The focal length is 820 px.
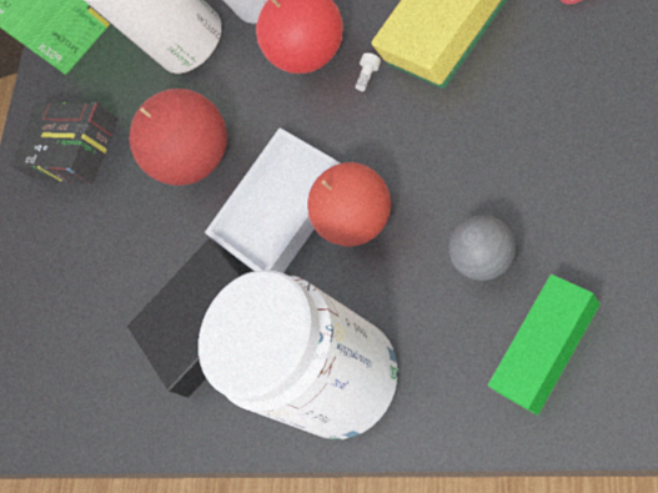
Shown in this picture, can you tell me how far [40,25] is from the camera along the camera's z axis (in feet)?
2.704

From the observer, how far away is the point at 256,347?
47.4cm

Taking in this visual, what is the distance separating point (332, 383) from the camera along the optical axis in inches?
19.18

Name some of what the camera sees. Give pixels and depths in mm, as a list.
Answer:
- jar (297, 356): 459 mm
- sponge (443, 15): 614 mm
- box (64, 142): 778 mm

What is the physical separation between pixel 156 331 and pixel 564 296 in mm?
314

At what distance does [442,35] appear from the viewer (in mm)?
608

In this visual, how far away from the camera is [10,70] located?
2.311m

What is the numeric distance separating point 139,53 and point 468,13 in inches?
14.51

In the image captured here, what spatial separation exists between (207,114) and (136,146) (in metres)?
0.064

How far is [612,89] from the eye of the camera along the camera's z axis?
0.560 metres

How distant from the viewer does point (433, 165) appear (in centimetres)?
60.8

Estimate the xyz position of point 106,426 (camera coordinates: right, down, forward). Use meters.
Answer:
(-0.179, 0.145, 0.667)

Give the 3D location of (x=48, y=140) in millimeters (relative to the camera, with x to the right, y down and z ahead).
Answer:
(-270, -102, 792)

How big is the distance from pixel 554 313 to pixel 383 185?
15.4 cm

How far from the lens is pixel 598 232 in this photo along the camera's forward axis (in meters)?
0.528
